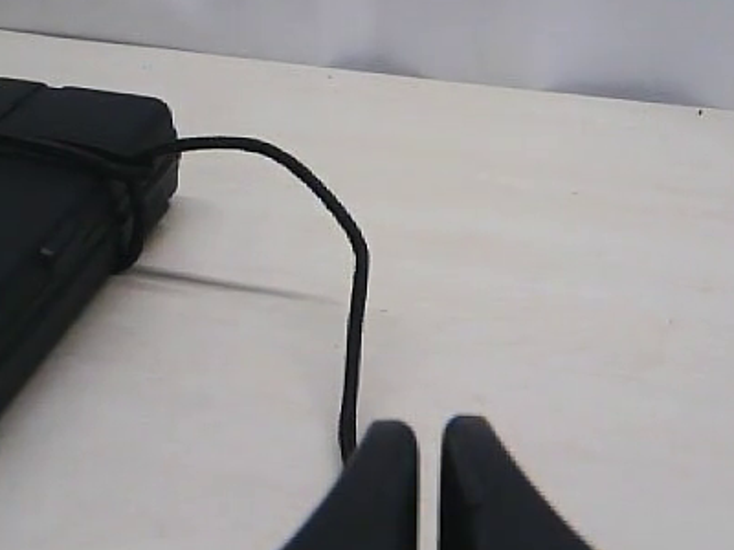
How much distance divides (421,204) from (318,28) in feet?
0.755

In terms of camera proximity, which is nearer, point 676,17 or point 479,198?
point 479,198

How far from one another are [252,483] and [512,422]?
0.378 feet

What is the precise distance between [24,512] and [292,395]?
11.6cm

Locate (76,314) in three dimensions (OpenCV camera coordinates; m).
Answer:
(-0.131, 0.018, 0.415)

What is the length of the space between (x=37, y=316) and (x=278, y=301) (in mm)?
122

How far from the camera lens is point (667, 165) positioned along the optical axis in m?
0.609

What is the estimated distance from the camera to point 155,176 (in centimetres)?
47.6

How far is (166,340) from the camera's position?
16.90 inches

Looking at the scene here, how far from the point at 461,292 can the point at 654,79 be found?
0.321m

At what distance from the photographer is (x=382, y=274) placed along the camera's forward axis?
48.4 centimetres

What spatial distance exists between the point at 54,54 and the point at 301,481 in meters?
0.487

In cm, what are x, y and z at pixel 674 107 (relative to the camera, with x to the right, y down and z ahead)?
(23.8, -13.0, 69.5)

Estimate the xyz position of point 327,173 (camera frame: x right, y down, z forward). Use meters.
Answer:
(-0.025, -0.065, 0.578)

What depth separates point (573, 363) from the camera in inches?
16.87

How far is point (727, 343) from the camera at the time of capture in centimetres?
44.7

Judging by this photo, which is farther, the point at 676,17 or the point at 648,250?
the point at 676,17

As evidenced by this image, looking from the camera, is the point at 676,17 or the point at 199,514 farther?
the point at 676,17

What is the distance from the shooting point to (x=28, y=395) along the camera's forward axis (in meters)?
0.394

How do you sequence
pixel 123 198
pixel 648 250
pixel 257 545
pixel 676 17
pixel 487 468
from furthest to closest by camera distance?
pixel 676 17
pixel 648 250
pixel 123 198
pixel 257 545
pixel 487 468

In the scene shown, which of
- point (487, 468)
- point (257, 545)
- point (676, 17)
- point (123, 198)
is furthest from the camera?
point (676, 17)

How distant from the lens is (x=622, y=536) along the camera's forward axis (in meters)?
0.343

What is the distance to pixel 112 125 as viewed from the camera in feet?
1.549
